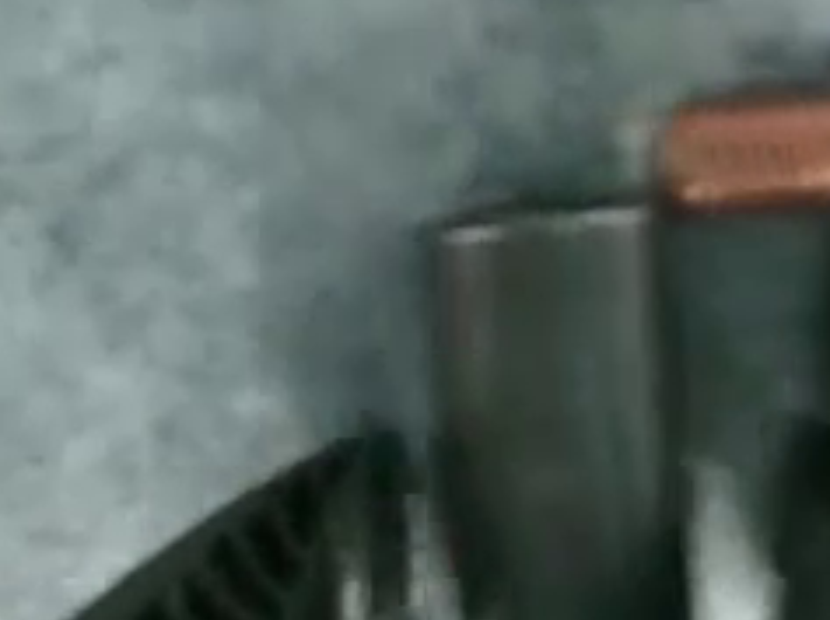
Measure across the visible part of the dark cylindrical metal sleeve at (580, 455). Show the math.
Actual size ≈ 1.6 cm
Opposite edges: (440, 469), (673, 446)
Size in the image = sqrt((673 - 440)^2 + (469 - 446)^2) = 234 px
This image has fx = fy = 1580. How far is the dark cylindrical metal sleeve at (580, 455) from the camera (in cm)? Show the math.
Depth = focal length * actual size / size in the image = 1580 * 1.6 / 234 = 10.8 cm
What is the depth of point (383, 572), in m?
0.114
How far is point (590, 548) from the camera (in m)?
0.107
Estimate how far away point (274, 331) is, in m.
0.115
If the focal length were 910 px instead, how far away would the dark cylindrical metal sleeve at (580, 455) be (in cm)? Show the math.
Depth = focal length * actual size / size in the image = 910 * 1.6 / 234 = 6.2 cm
